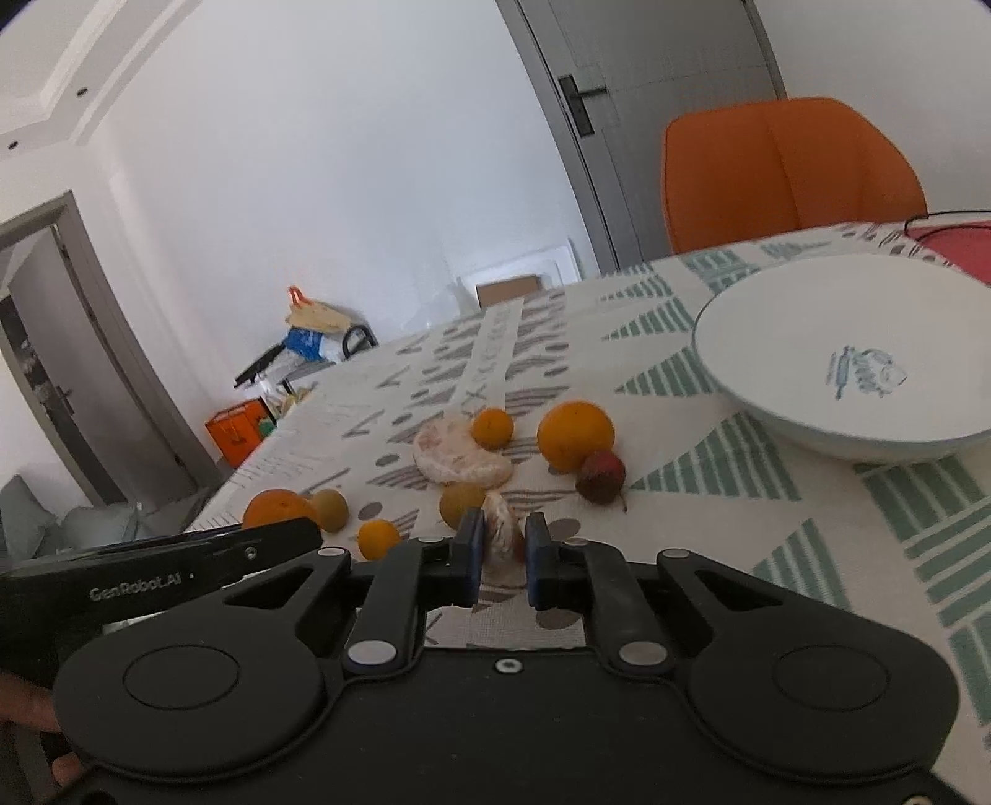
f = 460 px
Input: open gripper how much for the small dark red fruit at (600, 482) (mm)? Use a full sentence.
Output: The small dark red fruit at (600, 482) is approximately 20 mm in width.
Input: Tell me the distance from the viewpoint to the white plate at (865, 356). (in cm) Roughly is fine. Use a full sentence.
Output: The range from the camera to the white plate at (865, 356) is 21 cm.
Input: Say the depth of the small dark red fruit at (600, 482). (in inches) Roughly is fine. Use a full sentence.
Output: The small dark red fruit at (600, 482) lies at roughly 8 in from the camera.
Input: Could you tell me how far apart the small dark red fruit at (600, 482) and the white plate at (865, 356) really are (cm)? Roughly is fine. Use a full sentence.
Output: Going straight from the small dark red fruit at (600, 482) to the white plate at (865, 356) covers 18 cm.
